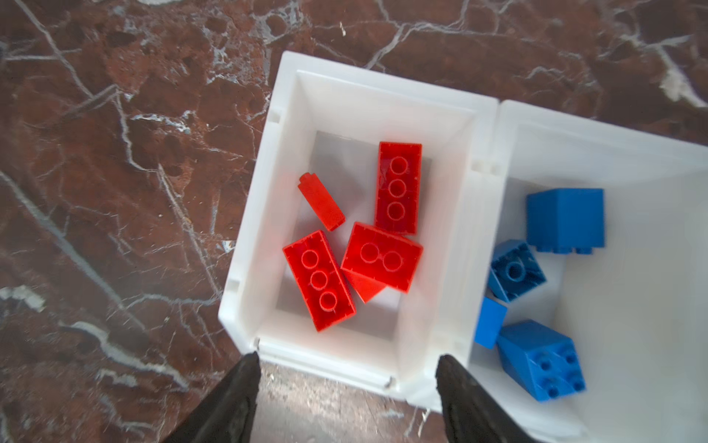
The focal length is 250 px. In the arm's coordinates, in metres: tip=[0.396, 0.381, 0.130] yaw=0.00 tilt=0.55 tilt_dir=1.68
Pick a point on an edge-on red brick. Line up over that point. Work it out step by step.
Edge-on red brick: pixel (313, 189)
Spot straight below the gripper: (351, 306)
Gap right in the picture ~ -0.026 m
Gap up in the picture ~ 0.079 m
Picture right, in the arm's axes = (cos(yaw), sin(yaw)) = (cos(0.00), sin(0.00)) = (1.000, 0.000)
Picture up, in the arm's axes = (-sin(yaw), cos(yaw)) = (0.000, 1.000)
Move = gap right * picture right + gap up * picture up = -0.026 * (1.000, 0.000) + 0.079 * (0.000, 1.000) = (-0.026, 0.079) m
Goal = tip + move = (0.396, 0.381) + (-0.026, 0.079) = (0.370, 0.460) m
Distance to move = sqrt((-0.026)**2 + 0.079**2) = 0.083 m
Lined up before moving (within 0.02 m)? 0.083 >= 0.02, so no
